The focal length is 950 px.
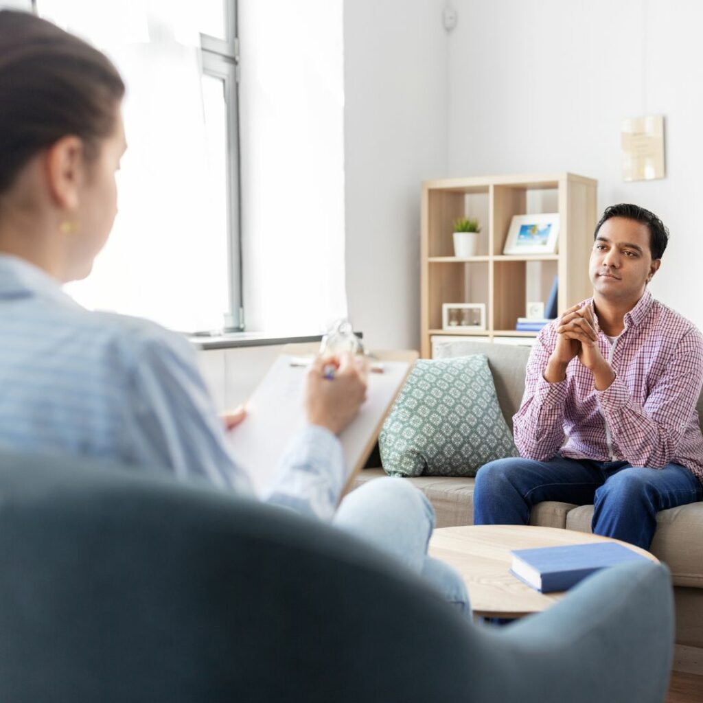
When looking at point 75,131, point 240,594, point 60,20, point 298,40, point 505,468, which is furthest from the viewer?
point 298,40

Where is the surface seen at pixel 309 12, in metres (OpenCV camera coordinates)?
(-0.19, -1.50, 4.22)

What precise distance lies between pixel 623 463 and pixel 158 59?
7.20 ft

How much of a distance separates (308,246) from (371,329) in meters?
0.53

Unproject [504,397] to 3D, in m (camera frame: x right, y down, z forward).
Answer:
(0.51, 0.15, 3.19)

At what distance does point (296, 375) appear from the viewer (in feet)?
3.45

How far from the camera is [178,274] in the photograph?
354cm

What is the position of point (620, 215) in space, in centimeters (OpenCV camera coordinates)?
(78, -39, 276)

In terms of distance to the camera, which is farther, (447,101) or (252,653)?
(447,101)

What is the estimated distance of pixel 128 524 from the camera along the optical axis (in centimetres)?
65

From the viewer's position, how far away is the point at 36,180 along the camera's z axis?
82 cm

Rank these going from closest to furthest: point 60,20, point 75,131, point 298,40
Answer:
point 75,131, point 60,20, point 298,40

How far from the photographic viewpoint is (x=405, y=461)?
118 inches

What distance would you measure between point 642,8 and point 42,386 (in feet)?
14.6

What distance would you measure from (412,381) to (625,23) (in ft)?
8.27

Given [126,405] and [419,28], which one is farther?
[419,28]

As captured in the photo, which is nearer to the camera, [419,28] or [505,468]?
[505,468]

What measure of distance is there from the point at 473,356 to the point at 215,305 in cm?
111

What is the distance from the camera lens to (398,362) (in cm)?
106

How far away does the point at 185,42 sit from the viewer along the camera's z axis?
3.66 metres

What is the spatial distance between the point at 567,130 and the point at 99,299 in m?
2.61

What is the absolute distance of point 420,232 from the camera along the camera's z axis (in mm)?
4879

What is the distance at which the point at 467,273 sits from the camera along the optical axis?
5039 millimetres
